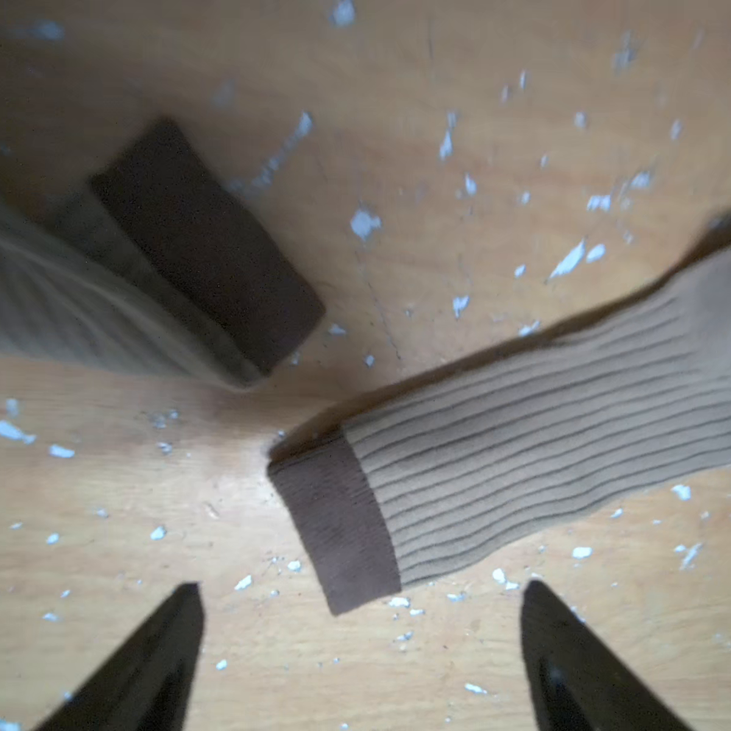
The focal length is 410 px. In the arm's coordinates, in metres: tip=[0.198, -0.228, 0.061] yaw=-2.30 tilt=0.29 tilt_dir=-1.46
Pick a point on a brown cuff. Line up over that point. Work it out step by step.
Brown cuff: pixel (319, 480)
Going straight down, the gripper lands at: (317, 482)
Error right in the picture ≈ 0.001 m
Error up in the picture ≈ 0.001 m
Picture right, in the arm's axes = (cos(yaw), sin(yaw)) = (cos(-2.30), sin(-2.30)) = (-0.666, -0.746)
Picture up, in the arm's axes = (-sin(yaw), cos(yaw)) = (0.746, -0.666)
Move = error right × picture right + error up × picture up = 0.001 × (-0.666, -0.746) + 0.001 × (0.746, -0.666) = (0.000, -0.001) m
New position = tip + move = (0.198, -0.228) + (0.000, -0.001) = (0.198, -0.229) m
Distance to move = √(0.000² + (-0.001)²) = 0.001 m
Lined up already (within 0.02 m)? 0.001 < 0.02, so yes
